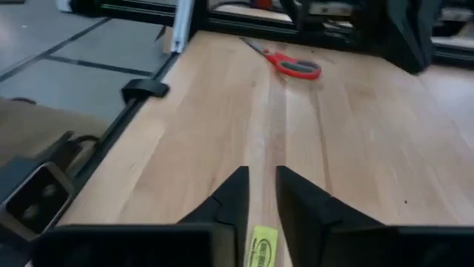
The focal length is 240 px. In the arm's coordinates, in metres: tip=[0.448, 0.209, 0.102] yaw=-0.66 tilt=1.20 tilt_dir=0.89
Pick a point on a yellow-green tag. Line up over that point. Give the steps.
Yellow-green tag: at (261, 248)
Spot straight below the gripper: (243, 265)
Offset right in the image ~ 0.014 m
Offset up in the image ~ 0.013 m
Image right, in the arm's axes = (cos(yaw), sin(yaw)) = (cos(-0.66), sin(-0.66)) = (0.790, -0.613)
Image up, in the arm's axes = (-sin(yaw), cos(yaw)) = (0.613, 0.790)
Move = offset right * image right + offset up * image up = 0.014 * (0.790, -0.613) + 0.013 * (0.613, 0.790) = (0.019, 0.002) m
New position = tip + move = (0.448, 0.209) + (0.019, 0.002) = (0.467, 0.211) m
Length of the move = sqrt(0.019**2 + 0.002**2) = 0.019 m
Lined up to begin with (within 0.02 m)? 0.019 < 0.02, so yes
